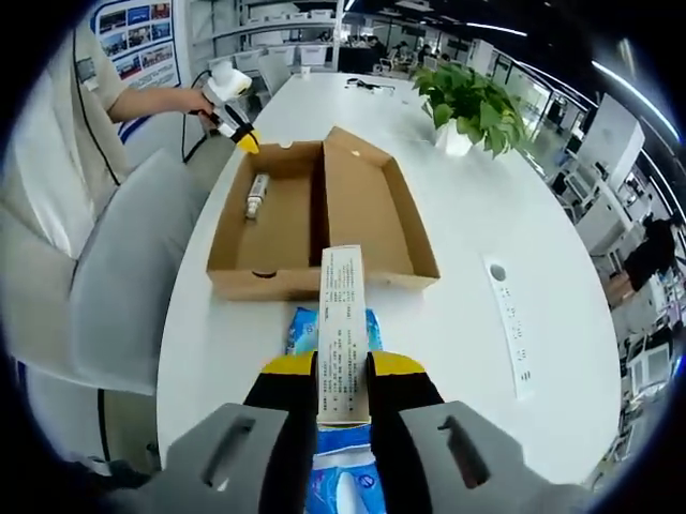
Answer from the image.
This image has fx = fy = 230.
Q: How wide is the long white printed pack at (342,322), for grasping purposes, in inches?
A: 1.1 inches
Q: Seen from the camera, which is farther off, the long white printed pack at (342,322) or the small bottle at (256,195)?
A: the small bottle
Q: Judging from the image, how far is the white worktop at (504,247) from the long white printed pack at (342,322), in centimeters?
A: 45.6 centimeters
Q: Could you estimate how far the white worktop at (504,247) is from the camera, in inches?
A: 16.0 inches
